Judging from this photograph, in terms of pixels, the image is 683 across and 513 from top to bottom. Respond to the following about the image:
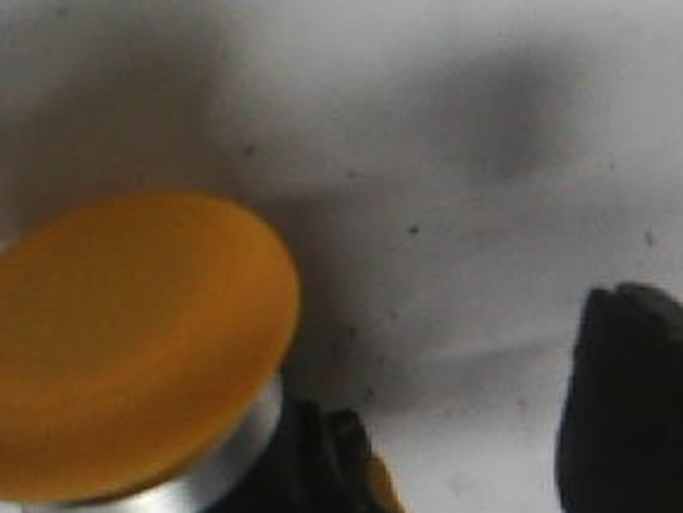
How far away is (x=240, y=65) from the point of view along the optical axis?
126 mm

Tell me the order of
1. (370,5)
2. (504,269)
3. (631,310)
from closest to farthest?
(631,310) < (370,5) < (504,269)

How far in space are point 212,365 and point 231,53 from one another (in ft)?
0.119

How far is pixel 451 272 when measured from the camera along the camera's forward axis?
0.477 feet

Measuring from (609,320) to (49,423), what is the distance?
0.050 meters

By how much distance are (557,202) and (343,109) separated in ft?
0.098

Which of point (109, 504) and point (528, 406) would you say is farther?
point (528, 406)

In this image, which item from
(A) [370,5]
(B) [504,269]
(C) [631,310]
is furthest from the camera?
(B) [504,269]

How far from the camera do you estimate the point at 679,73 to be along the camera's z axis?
0.140 m

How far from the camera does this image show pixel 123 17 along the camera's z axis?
0.393 ft

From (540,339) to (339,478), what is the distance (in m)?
0.034

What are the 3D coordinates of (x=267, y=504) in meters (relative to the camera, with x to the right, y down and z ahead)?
(-0.007, 0.024, 0.120)

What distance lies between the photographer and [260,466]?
0.118 metres

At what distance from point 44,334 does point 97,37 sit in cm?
3.2

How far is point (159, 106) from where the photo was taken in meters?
0.126

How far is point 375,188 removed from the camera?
0.450ft

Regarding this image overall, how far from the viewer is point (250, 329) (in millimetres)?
109

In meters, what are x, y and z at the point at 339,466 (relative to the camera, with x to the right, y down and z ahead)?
(0.000, 0.023, 0.137)

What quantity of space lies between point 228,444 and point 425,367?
0.044 meters

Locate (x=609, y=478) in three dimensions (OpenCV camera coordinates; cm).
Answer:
(2.4, 1.9, 11.2)

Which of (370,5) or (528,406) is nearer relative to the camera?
(370,5)

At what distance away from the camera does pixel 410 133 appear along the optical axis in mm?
135

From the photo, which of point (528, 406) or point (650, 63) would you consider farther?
point (528, 406)
